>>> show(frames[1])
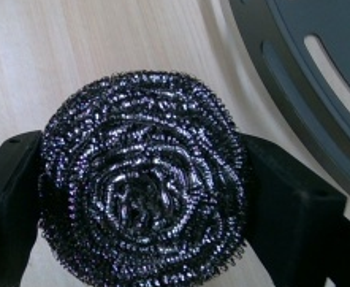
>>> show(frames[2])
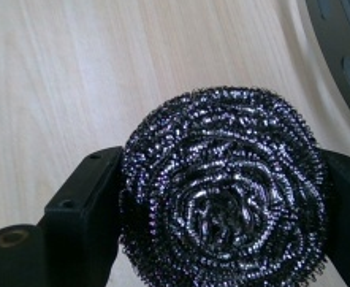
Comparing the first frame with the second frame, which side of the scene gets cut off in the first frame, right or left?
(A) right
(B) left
B
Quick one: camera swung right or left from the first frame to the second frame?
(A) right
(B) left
B
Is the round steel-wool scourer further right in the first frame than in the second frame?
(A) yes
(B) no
B
